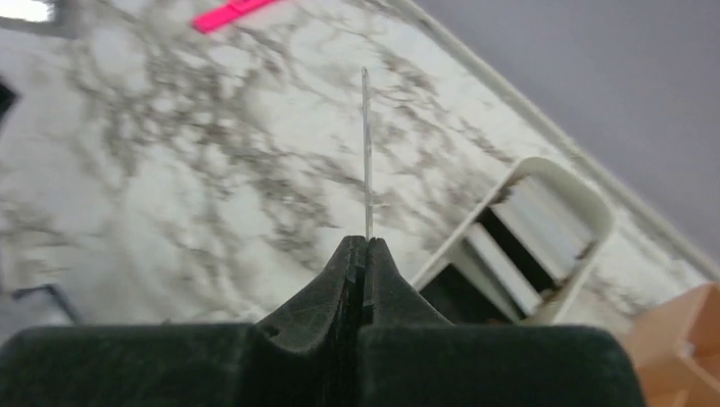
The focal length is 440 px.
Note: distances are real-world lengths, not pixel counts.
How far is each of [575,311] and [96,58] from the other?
22.02 inches

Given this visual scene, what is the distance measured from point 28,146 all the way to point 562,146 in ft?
1.859

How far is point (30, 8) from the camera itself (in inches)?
7.70

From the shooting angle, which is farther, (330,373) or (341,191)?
(341,191)

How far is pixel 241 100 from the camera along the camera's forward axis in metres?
0.486

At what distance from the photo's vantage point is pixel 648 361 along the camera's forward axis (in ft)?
1.102

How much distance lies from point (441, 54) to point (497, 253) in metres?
0.321

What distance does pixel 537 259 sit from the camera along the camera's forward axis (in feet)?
1.208

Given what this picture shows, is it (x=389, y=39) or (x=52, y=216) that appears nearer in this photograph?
(x=52, y=216)

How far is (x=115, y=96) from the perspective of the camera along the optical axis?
46.4 cm

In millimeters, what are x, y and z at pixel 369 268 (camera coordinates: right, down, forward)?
(2, 16, 111)

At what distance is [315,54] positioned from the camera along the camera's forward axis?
0.542m

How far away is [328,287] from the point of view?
0.098 meters

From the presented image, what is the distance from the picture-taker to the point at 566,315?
0.405m

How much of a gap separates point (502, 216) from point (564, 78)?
0.775ft

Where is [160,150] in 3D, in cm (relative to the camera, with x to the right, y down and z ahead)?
(-19.3, -5.2, 43.8)

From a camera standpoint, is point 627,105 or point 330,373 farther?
point 627,105

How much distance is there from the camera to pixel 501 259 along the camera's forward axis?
36.8cm

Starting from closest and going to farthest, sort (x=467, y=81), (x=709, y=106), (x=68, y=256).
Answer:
(x=68, y=256) → (x=709, y=106) → (x=467, y=81)

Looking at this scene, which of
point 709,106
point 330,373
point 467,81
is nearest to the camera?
point 330,373

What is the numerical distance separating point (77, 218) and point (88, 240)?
2.4cm

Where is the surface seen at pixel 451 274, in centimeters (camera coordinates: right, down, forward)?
(8.4, 6.5, 40.3)

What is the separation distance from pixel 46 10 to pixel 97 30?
0.369 m
